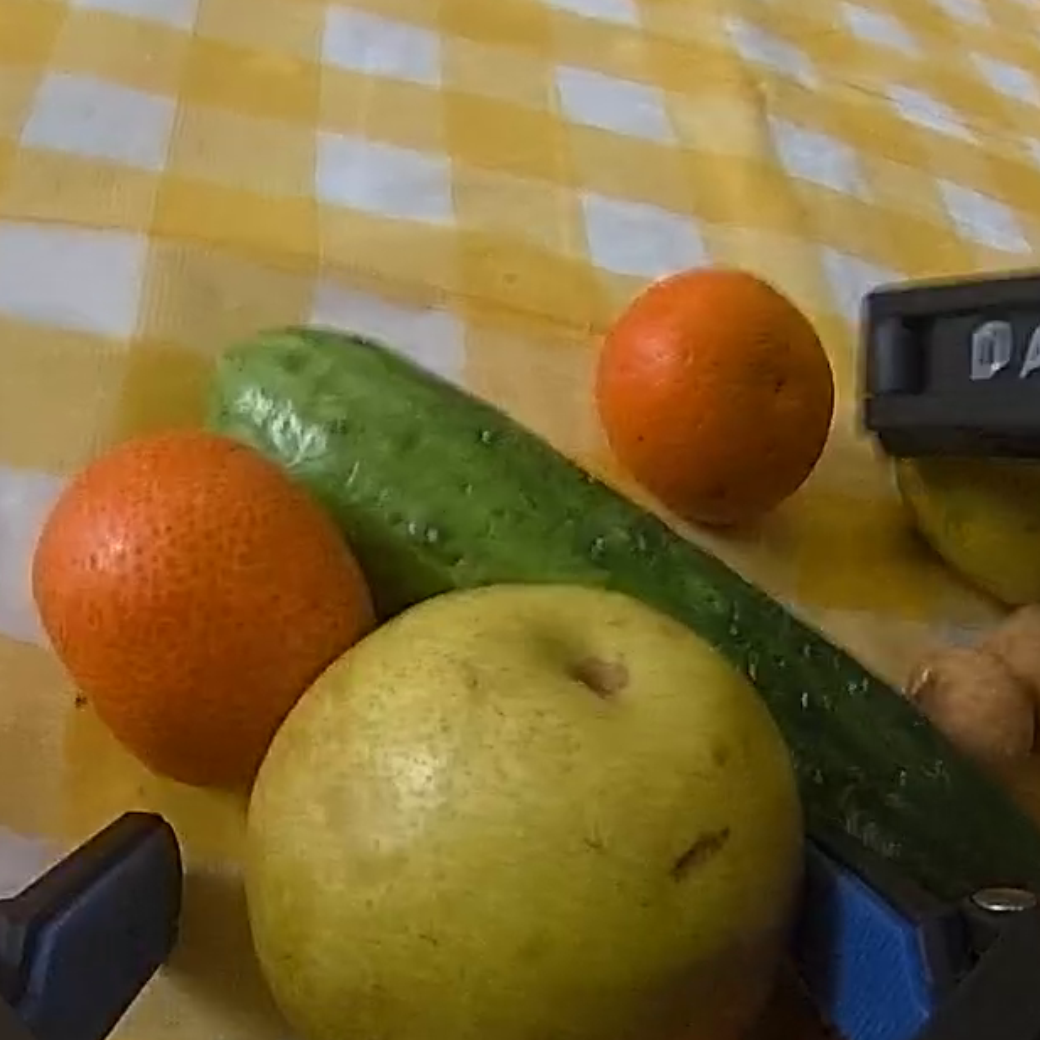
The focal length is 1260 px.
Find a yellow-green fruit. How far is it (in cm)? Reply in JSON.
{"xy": [521, 828], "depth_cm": 11.2}
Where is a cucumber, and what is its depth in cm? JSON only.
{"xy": [428, 477], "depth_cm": 17.2}
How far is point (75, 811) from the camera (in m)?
0.158
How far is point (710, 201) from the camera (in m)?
0.294
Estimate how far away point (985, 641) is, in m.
0.218
